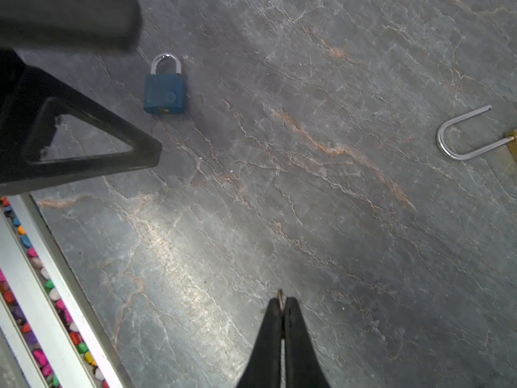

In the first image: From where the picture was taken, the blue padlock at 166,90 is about 22.8 cm away.
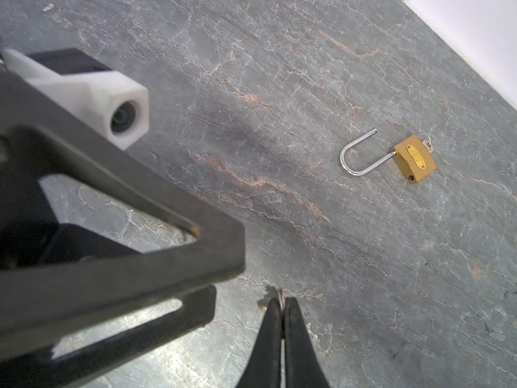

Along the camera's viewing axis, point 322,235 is 26.7 cm out.
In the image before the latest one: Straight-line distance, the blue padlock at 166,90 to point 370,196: 23.3 cm.
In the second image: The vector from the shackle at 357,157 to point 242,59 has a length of 20.9 cm.
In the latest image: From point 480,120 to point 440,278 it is 27.4 cm.
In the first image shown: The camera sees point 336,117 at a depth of 23.1 cm.
